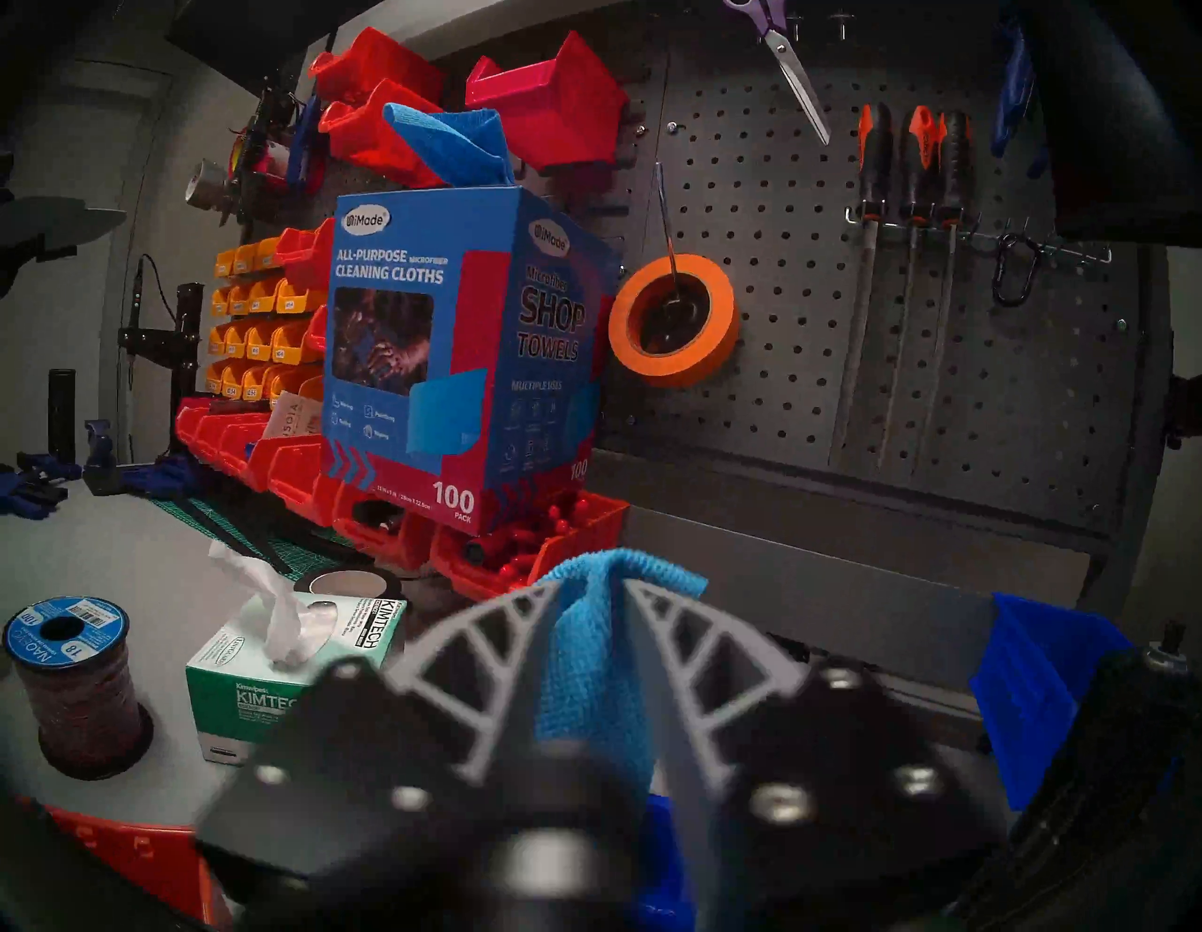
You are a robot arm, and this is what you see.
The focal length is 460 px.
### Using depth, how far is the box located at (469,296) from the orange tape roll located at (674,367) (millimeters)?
178

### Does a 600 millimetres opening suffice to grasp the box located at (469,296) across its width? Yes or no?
yes

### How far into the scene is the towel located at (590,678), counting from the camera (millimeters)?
117

